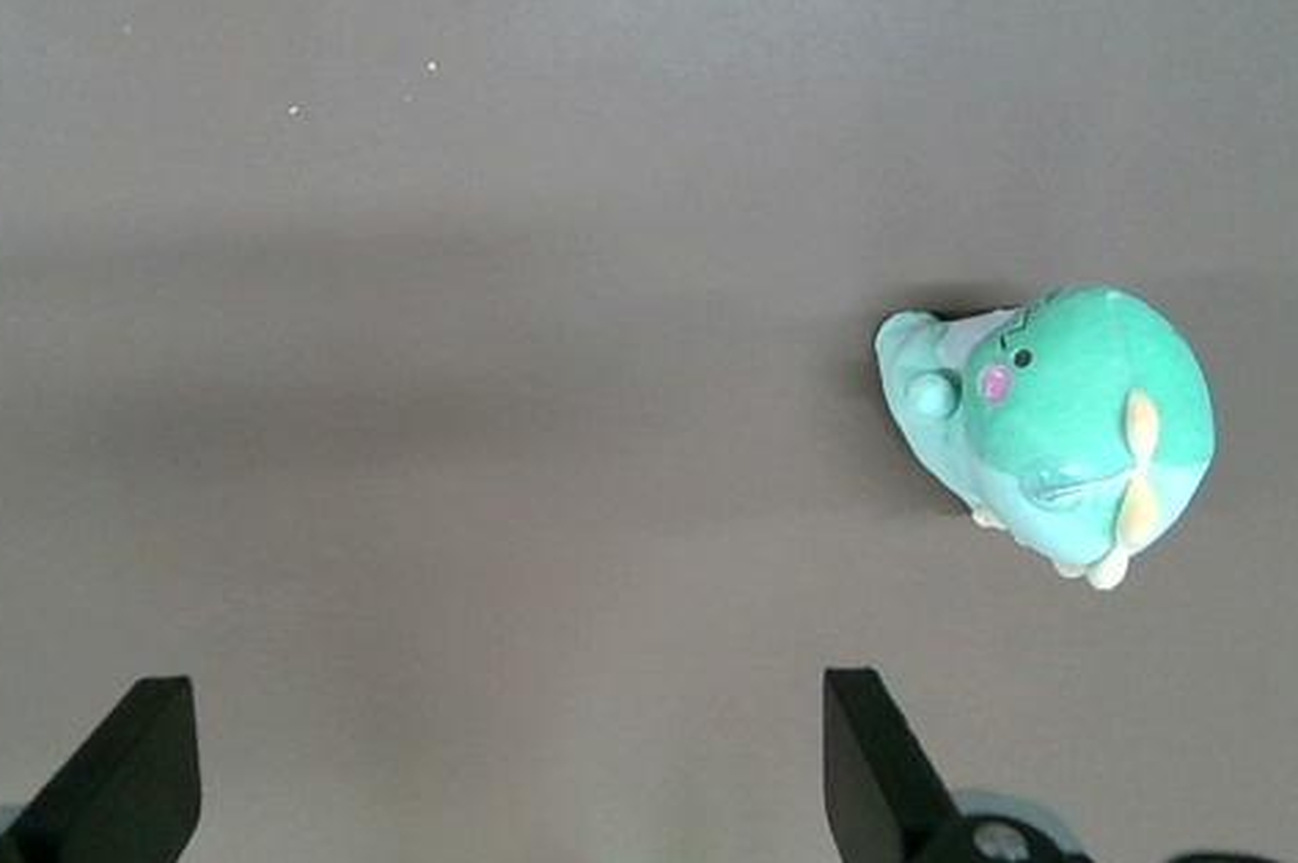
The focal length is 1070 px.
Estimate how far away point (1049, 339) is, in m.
0.460
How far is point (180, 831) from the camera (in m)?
0.148
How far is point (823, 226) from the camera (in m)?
0.601
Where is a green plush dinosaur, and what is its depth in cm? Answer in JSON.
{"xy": [1060, 413], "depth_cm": 45.0}
